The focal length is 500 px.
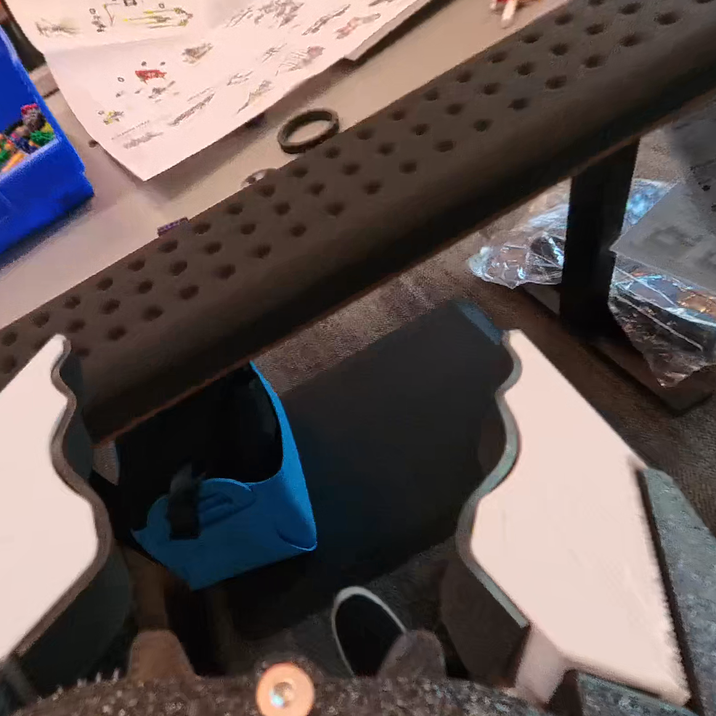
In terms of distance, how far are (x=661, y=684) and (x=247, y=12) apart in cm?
66.3

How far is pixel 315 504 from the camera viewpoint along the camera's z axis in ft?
3.39

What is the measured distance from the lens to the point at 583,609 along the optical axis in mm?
66

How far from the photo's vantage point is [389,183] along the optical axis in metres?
0.26

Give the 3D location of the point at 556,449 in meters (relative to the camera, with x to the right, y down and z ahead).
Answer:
(0.034, 0.017, 0.093)

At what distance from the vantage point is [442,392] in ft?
3.73

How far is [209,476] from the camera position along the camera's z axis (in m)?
0.79

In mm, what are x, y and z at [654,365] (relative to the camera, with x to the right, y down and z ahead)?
(551, 19, 1033)

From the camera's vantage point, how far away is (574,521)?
0.258 feet

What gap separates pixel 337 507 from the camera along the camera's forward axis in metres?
1.02

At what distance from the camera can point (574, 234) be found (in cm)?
100.5

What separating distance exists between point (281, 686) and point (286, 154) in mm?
350

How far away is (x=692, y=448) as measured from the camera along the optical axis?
37.85 inches

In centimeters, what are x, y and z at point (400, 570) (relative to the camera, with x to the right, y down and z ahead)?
(7.1, 39.9, 92.8)
